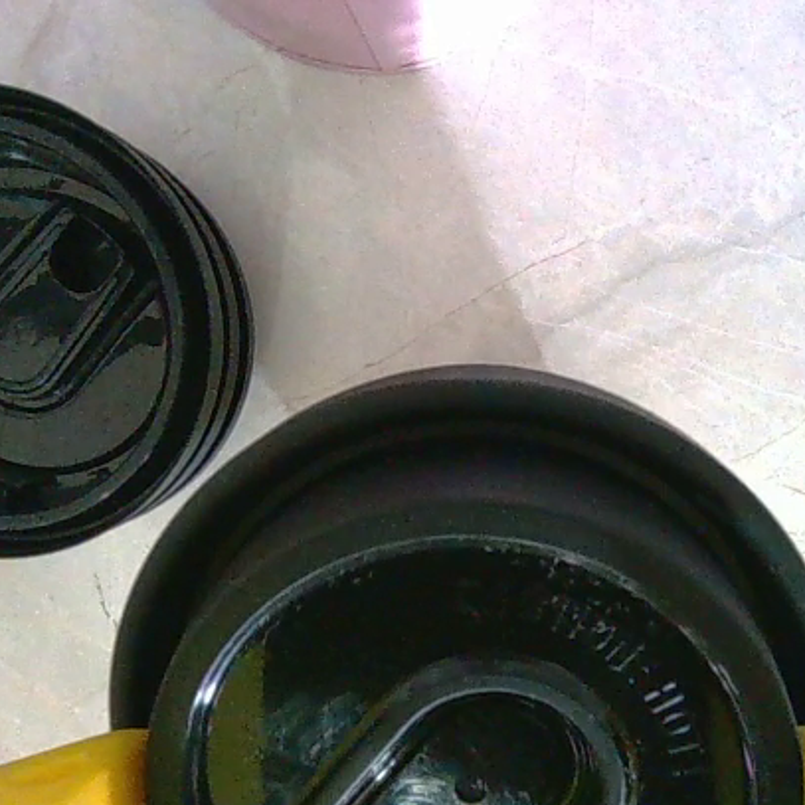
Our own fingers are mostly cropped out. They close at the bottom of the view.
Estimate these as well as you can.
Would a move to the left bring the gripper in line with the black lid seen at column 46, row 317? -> Yes
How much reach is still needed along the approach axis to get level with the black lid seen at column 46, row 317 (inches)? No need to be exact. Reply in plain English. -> 4 inches or so.
